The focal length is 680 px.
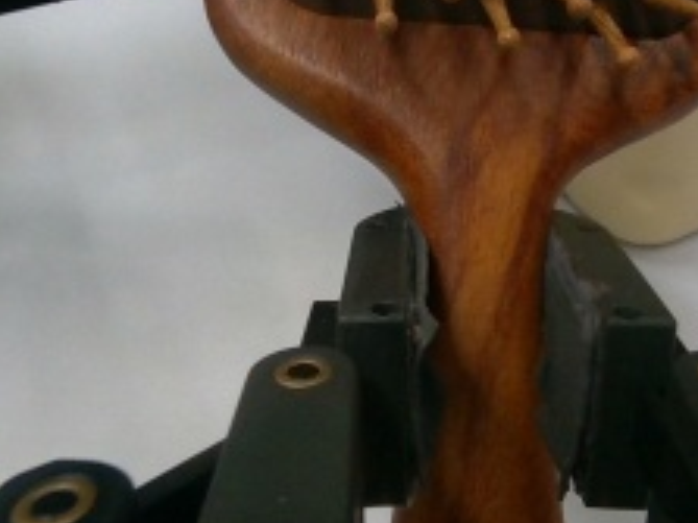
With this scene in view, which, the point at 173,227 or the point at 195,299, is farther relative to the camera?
the point at 173,227

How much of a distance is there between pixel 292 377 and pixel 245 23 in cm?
4.4

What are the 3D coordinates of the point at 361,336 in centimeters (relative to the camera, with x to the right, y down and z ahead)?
(0.1, 0.7, 6.9)

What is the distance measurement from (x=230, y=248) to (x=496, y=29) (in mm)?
225

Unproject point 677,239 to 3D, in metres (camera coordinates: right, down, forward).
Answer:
(0.136, -0.009, 0.270)

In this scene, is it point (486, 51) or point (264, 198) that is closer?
point (486, 51)

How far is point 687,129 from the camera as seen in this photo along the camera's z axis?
221 millimetres

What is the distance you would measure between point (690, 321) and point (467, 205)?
0.650ft

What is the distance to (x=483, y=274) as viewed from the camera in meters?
0.079

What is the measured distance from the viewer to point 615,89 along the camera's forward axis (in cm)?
8.0

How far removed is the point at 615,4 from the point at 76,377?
229 mm

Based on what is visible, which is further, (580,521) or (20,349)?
(20,349)

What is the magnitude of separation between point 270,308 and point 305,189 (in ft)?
0.235

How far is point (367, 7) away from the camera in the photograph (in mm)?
82

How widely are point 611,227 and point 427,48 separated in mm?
205

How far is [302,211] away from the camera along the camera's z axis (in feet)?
1.002

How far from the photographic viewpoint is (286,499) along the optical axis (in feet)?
0.170

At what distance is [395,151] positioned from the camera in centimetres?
8.1

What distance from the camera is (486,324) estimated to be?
0.079 m

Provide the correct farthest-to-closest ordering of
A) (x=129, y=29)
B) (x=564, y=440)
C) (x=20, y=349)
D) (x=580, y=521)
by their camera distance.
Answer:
(x=129, y=29)
(x=20, y=349)
(x=580, y=521)
(x=564, y=440)

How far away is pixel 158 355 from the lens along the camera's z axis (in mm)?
257

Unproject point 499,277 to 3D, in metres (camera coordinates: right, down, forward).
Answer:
(0.018, 0.002, 0.079)

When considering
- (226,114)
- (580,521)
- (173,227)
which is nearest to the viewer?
(580,521)
